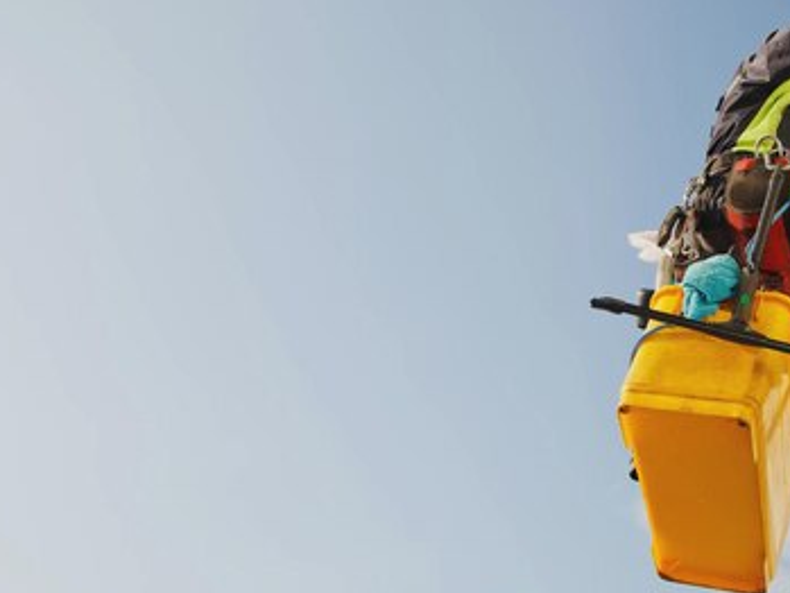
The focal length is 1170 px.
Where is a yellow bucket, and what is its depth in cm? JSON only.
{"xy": [718, 444], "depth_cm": 201.3}
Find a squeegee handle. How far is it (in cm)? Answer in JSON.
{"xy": [720, 331], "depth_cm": 209.2}
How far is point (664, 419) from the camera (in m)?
2.035
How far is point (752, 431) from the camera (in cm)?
198.1
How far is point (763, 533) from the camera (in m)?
2.118
